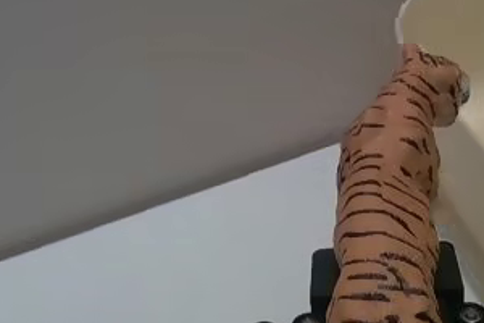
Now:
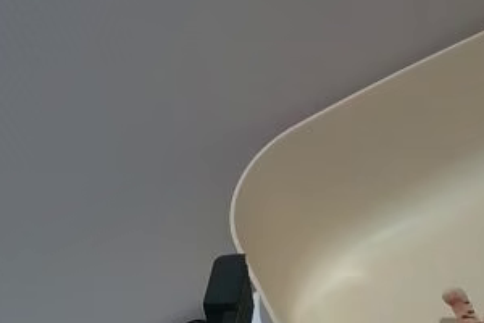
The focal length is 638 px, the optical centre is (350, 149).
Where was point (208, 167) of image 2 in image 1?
[374, 2]
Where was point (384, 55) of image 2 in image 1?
out of view
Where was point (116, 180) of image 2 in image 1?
out of view
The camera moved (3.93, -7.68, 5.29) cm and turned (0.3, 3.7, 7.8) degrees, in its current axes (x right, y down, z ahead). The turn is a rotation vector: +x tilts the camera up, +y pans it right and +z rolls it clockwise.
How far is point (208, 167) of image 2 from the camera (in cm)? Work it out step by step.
In image 1: (374, 2)
Lens distortion: small
Without the rotation = (374, 2) rotated by (-0.3, -3.7, -7.8) degrees = (313, 6)
Disparity in y = 6 − 167 = -161 px
Pixels from centre = 6 − 149 = -143 px
Depth = (focal length × move down − pixels from centre × move ahead) / disparity = (638 × (-7.68) − (-143) × 5.29) / (-161) = (-4899.84 − (-756.47)) / (-161) = -4143.37 / (-161) = 25.7 cm
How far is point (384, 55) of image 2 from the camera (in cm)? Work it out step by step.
In image 1: out of view, so can't triangulate
Estimated depth ≈ 27.9 cm
